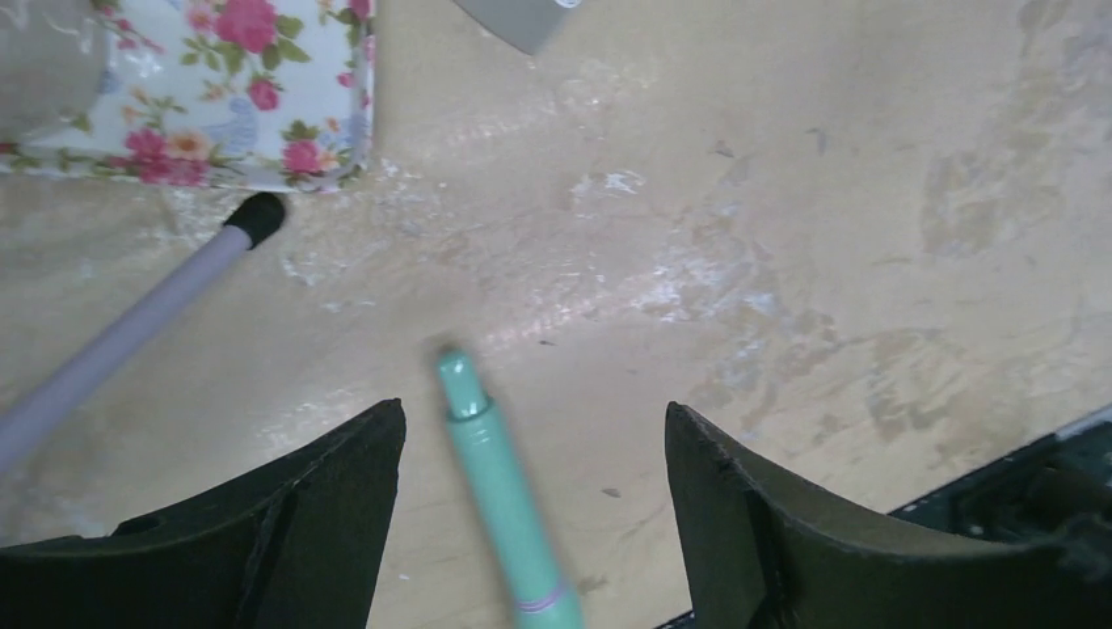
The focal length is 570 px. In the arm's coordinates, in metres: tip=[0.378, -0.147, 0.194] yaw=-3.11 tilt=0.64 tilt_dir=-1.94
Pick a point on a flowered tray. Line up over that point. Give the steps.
Flowered tray: pixel (234, 108)
Where the gripper would land: (457, 281)
Offset right in the picture ≈ -0.100 m
Offset up in the picture ≈ 0.089 m
Picture right, in the arm's axes = (cos(yaw), sin(yaw)) = (cos(-3.11), sin(-3.11)) = (-1.000, -0.032)
Picture up, in the arm's axes = (-sin(yaw), cos(yaw)) = (0.032, -1.000)
Move = offset right · picture right + offset up · picture up = -0.100 · (-1.000, -0.032) + 0.089 · (0.032, -1.000) = (0.103, -0.086) m
Goal = tip + move = (0.378, -0.147) + (0.103, -0.086) = (0.481, -0.233) m
Distance to move = √(0.103² + (-0.086)²) = 0.134 m
Already lined up (within 0.02 m)? 0.134 ≥ 0.02, so no
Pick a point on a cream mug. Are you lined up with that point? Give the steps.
Cream mug: pixel (51, 32)
Where the gripper would land: (457, 281)
Offset right in the picture ≈ -0.146 m
Offset up in the picture ≈ 0.109 m
Picture right, in the arm's axes = (cos(yaw), sin(yaw)) = (cos(-3.11), sin(-3.11)) = (-1.000, -0.032)
Picture up, in the arm's axes = (-sin(yaw), cos(yaw)) = (0.032, -1.000)
Move = offset right · picture right + offset up · picture up = -0.146 · (-1.000, -0.032) + 0.109 · (0.032, -1.000) = (0.149, -0.104) m
Goal = tip + move = (0.378, -0.147) + (0.149, -0.104) = (0.527, -0.251) m
Distance to move = √(0.149² + (-0.104)²) = 0.182 m
Lined up (within 0.02 m)? 0.182 ≥ 0.02, so no
